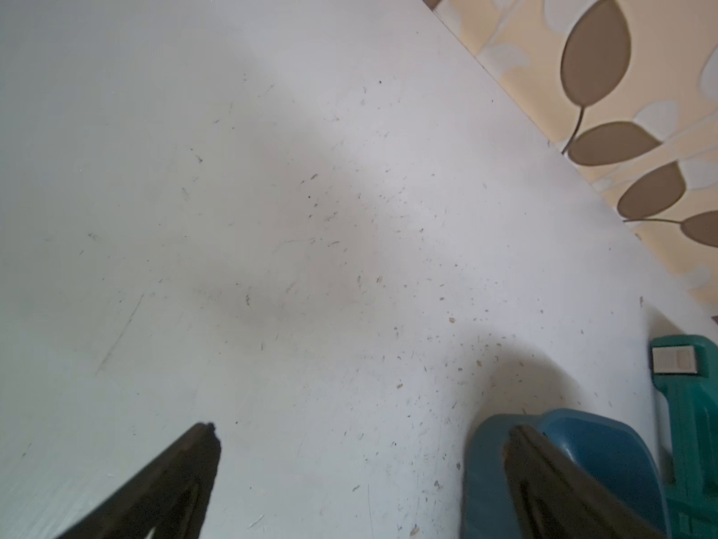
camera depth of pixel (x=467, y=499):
23 cm
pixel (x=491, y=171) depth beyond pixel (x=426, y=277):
8 cm
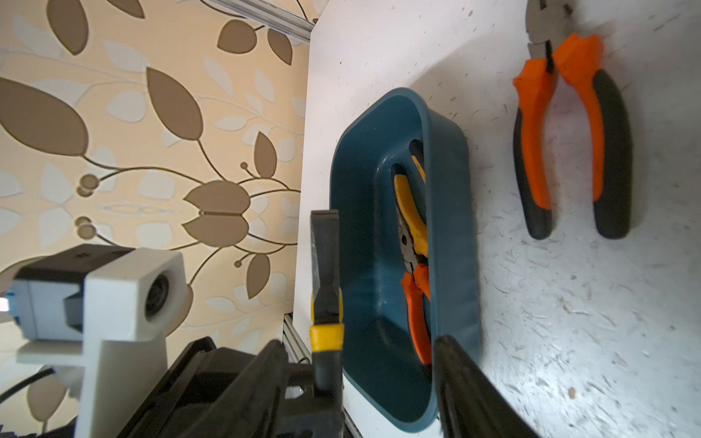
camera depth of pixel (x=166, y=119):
53 cm
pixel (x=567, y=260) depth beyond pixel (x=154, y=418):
4 cm
